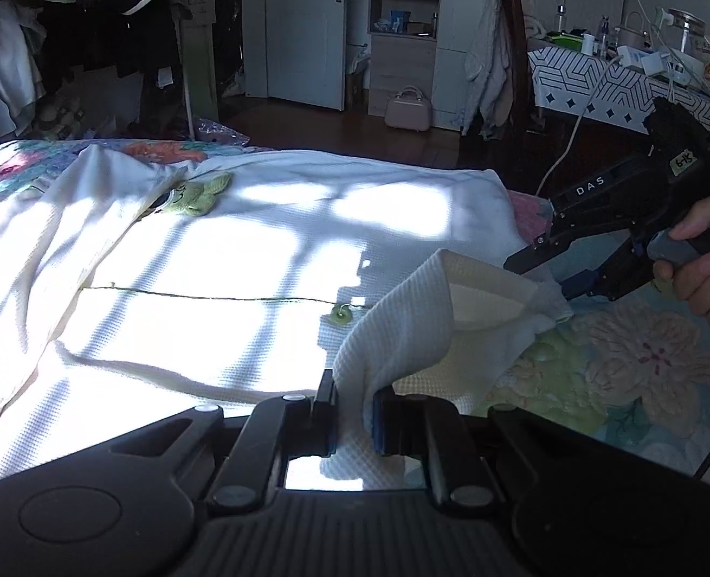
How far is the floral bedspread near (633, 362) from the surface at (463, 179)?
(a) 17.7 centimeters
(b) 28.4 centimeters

(b)

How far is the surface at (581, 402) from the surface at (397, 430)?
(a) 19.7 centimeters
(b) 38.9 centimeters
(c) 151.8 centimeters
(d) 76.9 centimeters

(a)

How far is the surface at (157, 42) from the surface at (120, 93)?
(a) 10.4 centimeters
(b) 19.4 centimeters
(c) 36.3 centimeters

(c)

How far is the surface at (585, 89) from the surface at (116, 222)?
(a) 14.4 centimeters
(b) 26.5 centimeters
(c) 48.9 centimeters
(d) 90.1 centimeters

(d)

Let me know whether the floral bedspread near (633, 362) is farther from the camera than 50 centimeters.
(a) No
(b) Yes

(a)

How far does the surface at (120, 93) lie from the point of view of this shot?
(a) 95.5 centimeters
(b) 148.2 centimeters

(b)

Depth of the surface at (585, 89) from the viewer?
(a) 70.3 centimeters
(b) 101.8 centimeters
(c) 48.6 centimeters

(a)

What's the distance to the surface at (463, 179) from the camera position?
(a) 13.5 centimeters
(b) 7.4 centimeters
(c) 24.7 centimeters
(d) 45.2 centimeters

(d)

